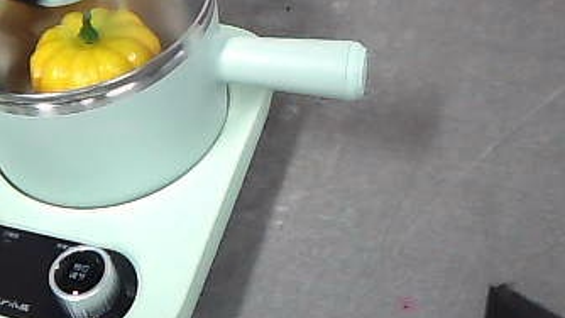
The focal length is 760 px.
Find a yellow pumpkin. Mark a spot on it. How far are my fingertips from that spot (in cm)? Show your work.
Where the fingertips would meet: at (207, 314), depth ≈ 12.3 cm
Yellow pumpkin: at (95, 44), depth ≈ 45.1 cm
Ahead = object depth - fingertip depth = 45.1 - 12.3 = 32.8 cm
Right of the fingertips ≈ -6.4 cm
Down from the fingertips ≈ -8.1 cm
Straight-line distance = √(ahead² + right² + down²) = √(32.8² + (-6.4)² + (-8.1)²) = 34.4 cm
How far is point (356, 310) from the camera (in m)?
0.43
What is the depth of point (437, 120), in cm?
51.5
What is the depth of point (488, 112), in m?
0.51
